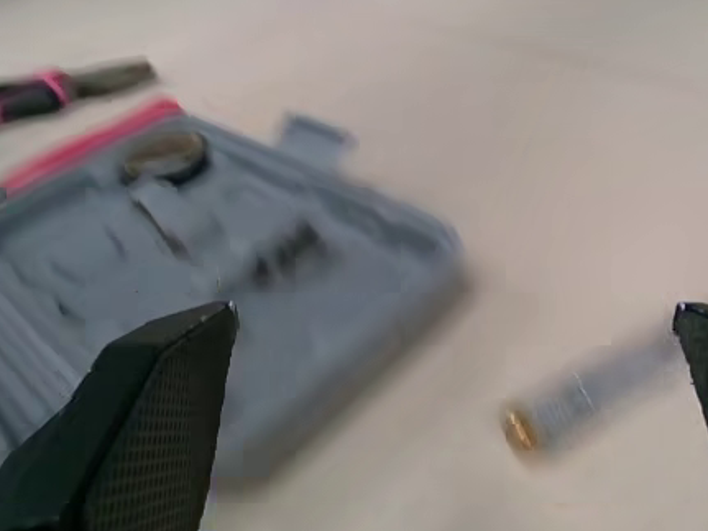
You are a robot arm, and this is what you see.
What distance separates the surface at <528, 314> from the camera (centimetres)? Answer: approx. 20.1 cm
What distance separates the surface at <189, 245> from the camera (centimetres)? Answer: approx. 26.1 cm
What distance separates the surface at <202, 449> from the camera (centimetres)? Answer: approx. 8.7 cm
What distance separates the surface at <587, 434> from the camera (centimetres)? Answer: approx. 16.7 cm
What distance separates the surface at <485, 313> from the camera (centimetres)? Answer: approx. 20.5 cm
